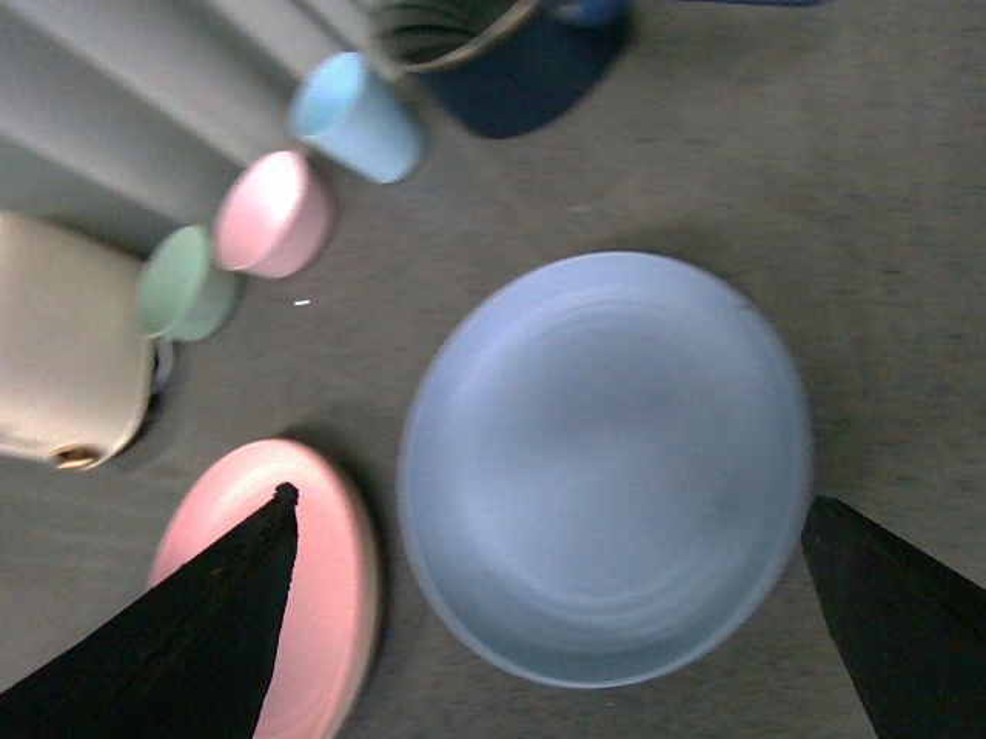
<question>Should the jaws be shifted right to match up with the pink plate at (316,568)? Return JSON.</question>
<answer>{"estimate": false}</answer>
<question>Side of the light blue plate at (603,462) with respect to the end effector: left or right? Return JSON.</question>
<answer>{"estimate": "right"}</answer>
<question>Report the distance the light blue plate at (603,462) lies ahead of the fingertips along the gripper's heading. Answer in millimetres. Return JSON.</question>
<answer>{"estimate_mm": 184}</answer>
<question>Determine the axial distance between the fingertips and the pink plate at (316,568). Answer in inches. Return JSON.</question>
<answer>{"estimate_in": 8.4}</answer>
